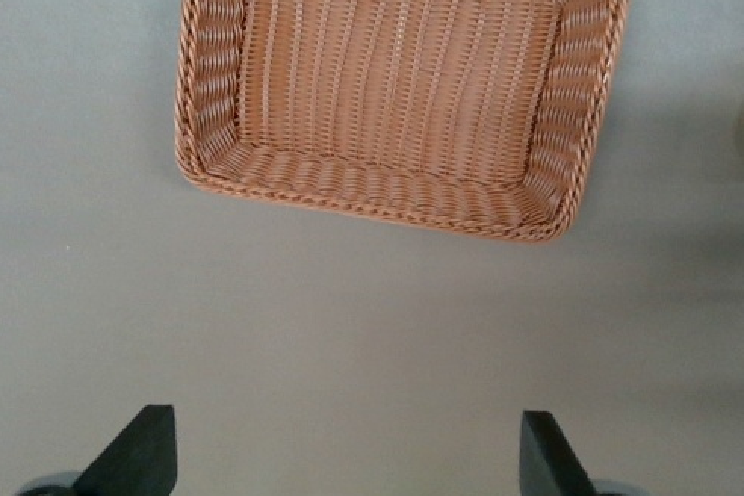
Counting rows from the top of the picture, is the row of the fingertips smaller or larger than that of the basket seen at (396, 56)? Larger.
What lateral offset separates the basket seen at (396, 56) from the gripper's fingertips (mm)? Right by 20 mm.
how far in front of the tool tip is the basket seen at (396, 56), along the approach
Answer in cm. About 37.9 cm.
